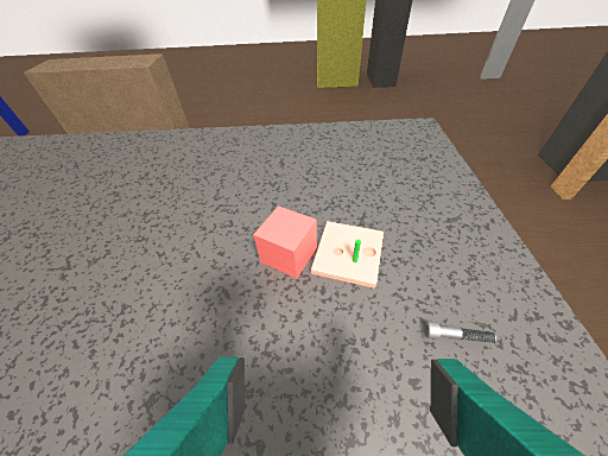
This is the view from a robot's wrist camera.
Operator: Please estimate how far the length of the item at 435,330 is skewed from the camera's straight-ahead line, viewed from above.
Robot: 79 deg
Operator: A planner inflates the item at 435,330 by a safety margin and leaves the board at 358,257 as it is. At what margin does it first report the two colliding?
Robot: 6cm
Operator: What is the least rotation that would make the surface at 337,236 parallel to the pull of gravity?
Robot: 90 deg
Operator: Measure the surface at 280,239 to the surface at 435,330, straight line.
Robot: 17cm
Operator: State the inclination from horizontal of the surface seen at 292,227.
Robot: 0 deg
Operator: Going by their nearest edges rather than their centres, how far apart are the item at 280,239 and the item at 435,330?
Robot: 14cm
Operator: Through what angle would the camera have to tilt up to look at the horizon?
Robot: 47 deg
